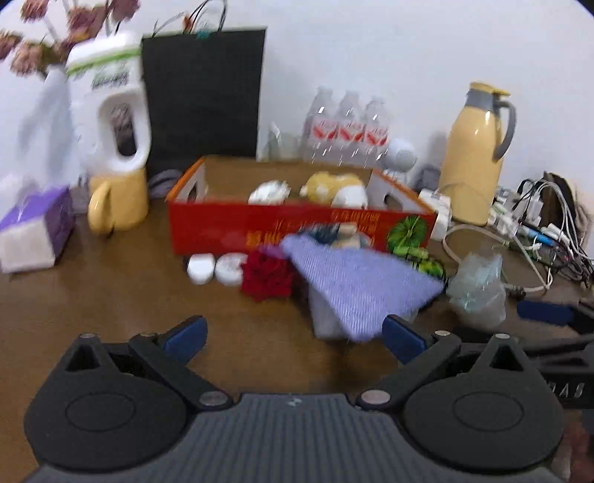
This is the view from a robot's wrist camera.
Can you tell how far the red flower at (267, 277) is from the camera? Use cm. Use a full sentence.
In this image, the depth of the red flower at (267, 277) is roughly 24.7 cm.
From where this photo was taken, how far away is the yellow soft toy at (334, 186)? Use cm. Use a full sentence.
Along the camera's viewing axis, the yellow soft toy at (334, 186) is 45.1 cm out.
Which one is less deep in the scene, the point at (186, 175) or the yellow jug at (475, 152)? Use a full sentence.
In the depth comparison of the point at (186, 175) and the yellow jug at (475, 152), the closer one is the point at (186, 175).
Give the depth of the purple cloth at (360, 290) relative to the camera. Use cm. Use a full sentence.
The camera is separated from the purple cloth at (360, 290) by 20.2 cm.
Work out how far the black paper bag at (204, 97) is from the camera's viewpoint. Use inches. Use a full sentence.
The distance between the lens and the black paper bag at (204, 97) is 16.9 in.
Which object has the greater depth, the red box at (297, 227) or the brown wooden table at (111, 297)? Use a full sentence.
Of the red box at (297, 227) and the brown wooden table at (111, 297), the camera is farther from the red box.
